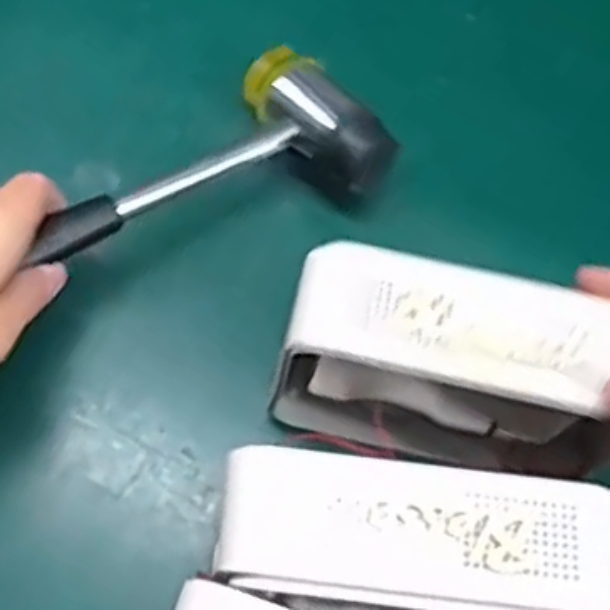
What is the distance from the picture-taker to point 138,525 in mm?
394

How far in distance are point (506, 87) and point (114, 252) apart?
239mm

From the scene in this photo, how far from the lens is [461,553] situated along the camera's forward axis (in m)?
0.308

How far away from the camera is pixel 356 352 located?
331mm

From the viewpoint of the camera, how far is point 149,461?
40.2 centimetres

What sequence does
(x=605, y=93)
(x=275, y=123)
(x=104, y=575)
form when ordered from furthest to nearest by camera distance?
(x=605, y=93) → (x=275, y=123) → (x=104, y=575)

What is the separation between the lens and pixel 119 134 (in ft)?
1.500

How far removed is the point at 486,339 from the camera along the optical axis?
0.332 m

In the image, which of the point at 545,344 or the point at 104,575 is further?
the point at 104,575

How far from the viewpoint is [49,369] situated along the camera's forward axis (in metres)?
0.433

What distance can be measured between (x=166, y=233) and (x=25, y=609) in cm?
17.2

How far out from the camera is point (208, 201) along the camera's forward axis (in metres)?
0.449

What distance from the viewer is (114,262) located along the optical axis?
0.444 meters

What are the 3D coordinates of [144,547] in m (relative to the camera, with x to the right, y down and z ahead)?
(-0.064, 0.097, 0.392)

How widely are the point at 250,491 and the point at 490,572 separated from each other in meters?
0.076

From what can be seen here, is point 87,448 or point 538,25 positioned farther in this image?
point 538,25

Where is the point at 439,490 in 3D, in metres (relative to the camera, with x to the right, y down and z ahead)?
(0.041, 0.057, 0.312)

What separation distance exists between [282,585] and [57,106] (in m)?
0.267

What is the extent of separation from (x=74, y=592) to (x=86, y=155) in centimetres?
19.7

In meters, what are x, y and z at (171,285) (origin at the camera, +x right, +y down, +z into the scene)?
(-0.062, -0.009, 0.449)

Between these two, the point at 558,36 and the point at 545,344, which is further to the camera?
the point at 558,36

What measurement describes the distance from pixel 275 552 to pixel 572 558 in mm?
90

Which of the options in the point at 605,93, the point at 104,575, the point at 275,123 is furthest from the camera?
the point at 605,93
